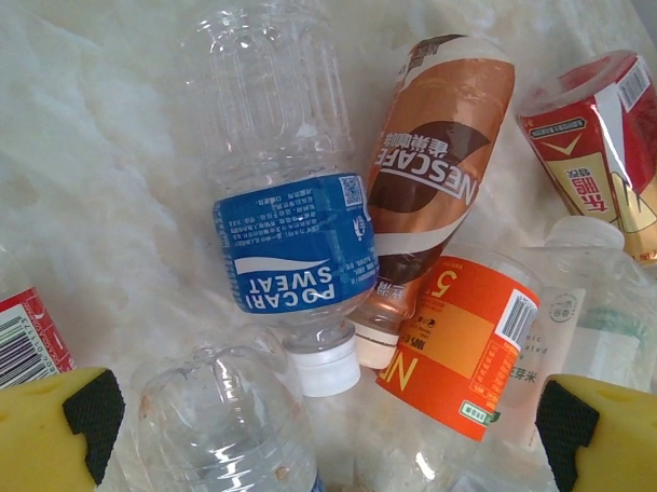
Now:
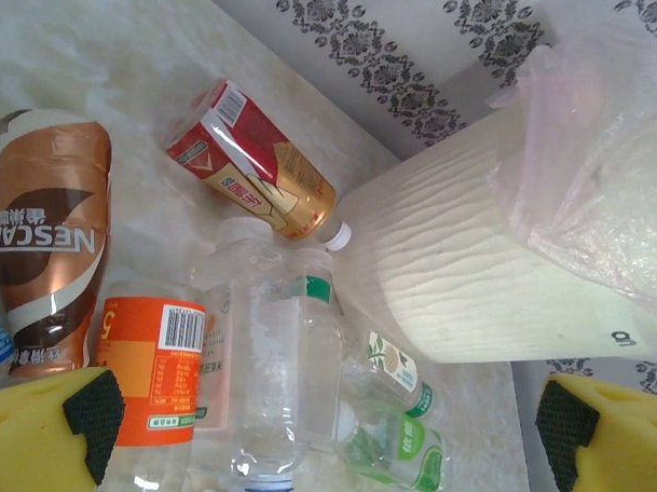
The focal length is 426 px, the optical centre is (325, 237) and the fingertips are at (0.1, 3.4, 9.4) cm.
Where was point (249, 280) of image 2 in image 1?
[607, 298]
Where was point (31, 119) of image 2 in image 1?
[466, 46]
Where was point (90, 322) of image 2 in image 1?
[426, 273]
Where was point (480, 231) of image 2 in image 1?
out of view
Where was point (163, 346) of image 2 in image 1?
[499, 333]
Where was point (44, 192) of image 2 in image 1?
[453, 126]
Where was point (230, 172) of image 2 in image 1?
[592, 163]
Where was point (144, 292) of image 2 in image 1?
[495, 266]
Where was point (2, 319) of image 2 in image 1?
[371, 241]
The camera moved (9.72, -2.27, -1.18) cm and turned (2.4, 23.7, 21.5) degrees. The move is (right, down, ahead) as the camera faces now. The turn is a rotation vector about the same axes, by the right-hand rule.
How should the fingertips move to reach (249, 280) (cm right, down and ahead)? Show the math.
Match in image 1: (607, 298)
Lens distortion: small
Corrected for the turn = (607, 298) rotated by (-2.4, -23.7, -21.5) degrees = (407, 244)
Shift in x = 407 − 249 = 158 px
Pixels from centre = 407 − 325 = 82 px
Depth = (focal length × move right − pixels from centre × move ahead) / shift = (426 × 9.72 − 82 × (-1.18)) / 158 = (4140.72 − (-96.76)) / 158 = 4237.48 / 158 = 26.8 cm
Right of the camera = (x − centre x) × depth / focal length = (249 − 325) × 26.8 / 426 = -4.8 cm
Down from the camera = (y − centre y) × depth / focal length = (280 − 237) × 26.8 / 426 = 2.7 cm
Offset = (right, down, depth) − fingertips = (-4.8, 2.7, 26.8) − (0.1, 3.4, 9.4) = (-4.9, -0.7, 17.4) cm
Would the fingertips close on that exact spot? no
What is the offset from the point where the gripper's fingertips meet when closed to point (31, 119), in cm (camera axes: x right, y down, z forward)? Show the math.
Match in image 1: (466, 46)
Lens distortion: small
Corrected for the turn = (466, 46) rotated by (-2.4, -23.7, -21.5) degrees = (215, 65)
Shift in x = 215 − 31 = 184 px
Pixels from centre = 215 − 325 = -110 px
Depth = (focal length × move right − pixels from centre × move ahead) / shift = (426 × 9.72 − (-110) × (-1.18)) / 184 = (4140.72 − 129.8) / 184 = 4010.92 / 184 = 21.8 cm
Right of the camera ≈ -15.2 cm
Down from the camera ≈ -6.2 cm
Offset = (right, down, depth) − fingertips = (-15.2, -6.2, 21.8) − (0.1, 3.4, 9.4) = (-15.3, -9.6, 12.4) cm
Would the fingertips close on that exact spot? no
